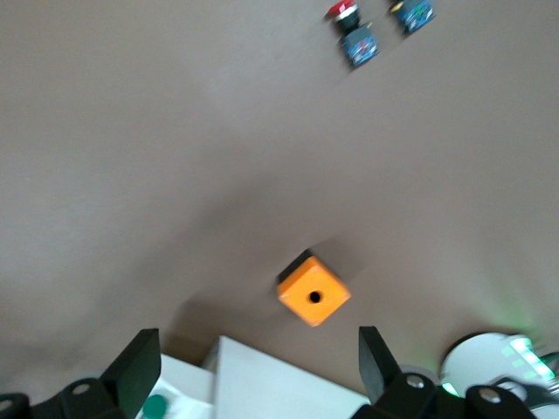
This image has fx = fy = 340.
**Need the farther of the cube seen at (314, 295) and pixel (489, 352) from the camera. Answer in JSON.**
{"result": "pixel (489, 352)"}

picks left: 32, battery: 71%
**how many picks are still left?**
32 picks

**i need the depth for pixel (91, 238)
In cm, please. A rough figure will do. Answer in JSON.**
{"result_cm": 50}

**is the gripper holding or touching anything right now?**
no, it doesn't look like the gripper is holding or touching anything.

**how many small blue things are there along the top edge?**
two

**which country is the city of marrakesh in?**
morocco

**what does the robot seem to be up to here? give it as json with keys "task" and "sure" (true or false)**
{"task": "possibly reaching for a small block on the surface", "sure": false}

